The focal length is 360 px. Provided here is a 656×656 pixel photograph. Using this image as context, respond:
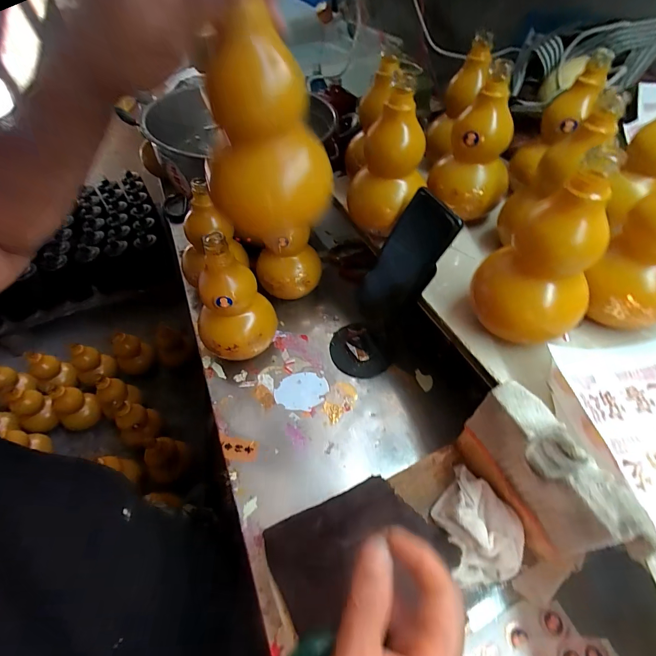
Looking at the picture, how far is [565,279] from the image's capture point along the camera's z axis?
1.011 feet

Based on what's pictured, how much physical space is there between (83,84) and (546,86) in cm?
65.4

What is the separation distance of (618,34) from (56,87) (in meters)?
0.746

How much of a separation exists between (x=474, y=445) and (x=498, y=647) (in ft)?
0.564

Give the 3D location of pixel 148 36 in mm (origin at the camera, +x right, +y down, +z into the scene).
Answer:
(-101, -164, 200)

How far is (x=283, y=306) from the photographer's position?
0.574 m

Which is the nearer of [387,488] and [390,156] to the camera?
[387,488]

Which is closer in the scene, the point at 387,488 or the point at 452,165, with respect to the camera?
the point at 387,488

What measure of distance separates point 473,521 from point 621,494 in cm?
11.8

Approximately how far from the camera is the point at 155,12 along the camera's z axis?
0.194 meters

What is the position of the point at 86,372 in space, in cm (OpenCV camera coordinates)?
(-66.2, 12.3, 98.2)

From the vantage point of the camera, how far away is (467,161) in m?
0.450

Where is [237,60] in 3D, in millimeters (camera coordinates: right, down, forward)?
(-64, -188, 251)

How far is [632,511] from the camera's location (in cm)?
23.9

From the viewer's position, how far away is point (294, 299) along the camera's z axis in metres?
0.570

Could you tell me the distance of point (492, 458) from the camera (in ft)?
1.100

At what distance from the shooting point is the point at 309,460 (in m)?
0.422

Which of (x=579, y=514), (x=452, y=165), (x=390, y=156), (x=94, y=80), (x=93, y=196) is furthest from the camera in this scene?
(x=93, y=196)

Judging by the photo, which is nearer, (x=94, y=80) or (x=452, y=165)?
(x=94, y=80)

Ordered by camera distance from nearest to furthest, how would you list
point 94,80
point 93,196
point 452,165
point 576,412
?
point 94,80, point 576,412, point 452,165, point 93,196

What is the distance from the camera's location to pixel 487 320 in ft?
1.196

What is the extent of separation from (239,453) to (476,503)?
0.257 metres

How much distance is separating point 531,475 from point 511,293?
161 millimetres
